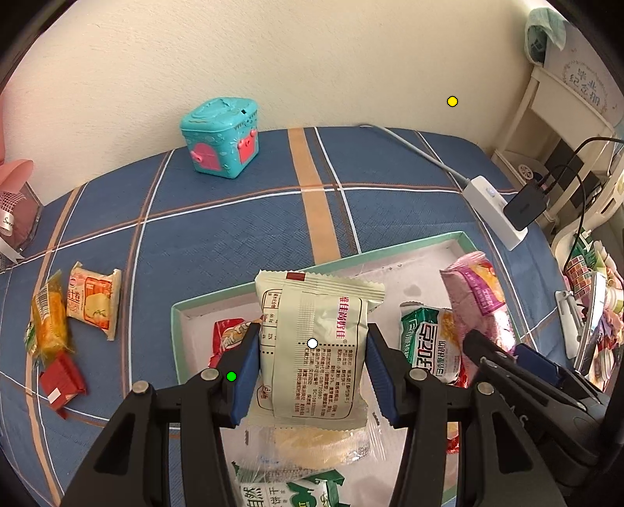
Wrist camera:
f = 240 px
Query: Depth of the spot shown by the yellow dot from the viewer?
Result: It's roughly 31.9 cm from the lens.
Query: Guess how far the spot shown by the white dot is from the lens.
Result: Approximately 10.3 cm.
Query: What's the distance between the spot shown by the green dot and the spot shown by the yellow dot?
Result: 52.9 cm
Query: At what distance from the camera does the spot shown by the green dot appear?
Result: Estimated at 7.5 cm.
